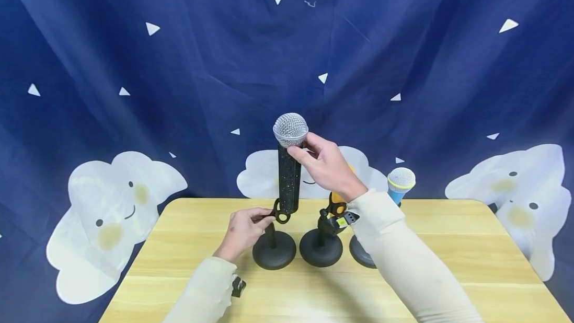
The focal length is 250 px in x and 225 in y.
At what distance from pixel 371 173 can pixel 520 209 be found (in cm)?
39.1

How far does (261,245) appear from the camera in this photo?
0.63 metres

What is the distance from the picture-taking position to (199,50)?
49.2cm

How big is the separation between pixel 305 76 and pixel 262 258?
49.4cm

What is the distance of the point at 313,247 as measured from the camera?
2.070 feet

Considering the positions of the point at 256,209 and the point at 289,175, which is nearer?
the point at 289,175

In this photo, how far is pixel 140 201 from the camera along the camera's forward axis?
0.71 meters

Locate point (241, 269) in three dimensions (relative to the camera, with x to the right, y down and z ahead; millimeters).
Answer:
(-111, 299, 611)

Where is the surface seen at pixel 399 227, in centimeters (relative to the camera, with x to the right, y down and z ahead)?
(15.2, 10.0, 32.2)

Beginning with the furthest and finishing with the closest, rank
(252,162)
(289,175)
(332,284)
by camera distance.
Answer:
(252,162)
(332,284)
(289,175)

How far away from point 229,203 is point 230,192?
0.04 meters

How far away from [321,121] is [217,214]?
43.5 centimetres

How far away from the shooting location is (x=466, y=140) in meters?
0.58

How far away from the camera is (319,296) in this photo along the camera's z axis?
21.37 inches

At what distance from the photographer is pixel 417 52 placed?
449 millimetres

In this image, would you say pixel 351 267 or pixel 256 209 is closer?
pixel 256 209

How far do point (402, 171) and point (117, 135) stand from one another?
0.67 meters

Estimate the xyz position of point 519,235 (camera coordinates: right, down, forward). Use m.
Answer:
(0.613, 0.219, 0.609)

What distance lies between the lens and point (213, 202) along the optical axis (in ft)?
2.62

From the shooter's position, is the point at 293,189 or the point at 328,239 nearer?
the point at 293,189

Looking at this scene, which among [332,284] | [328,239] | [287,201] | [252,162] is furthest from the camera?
[252,162]

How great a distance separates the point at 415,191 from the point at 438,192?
0.214 ft

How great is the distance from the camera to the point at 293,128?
351 millimetres
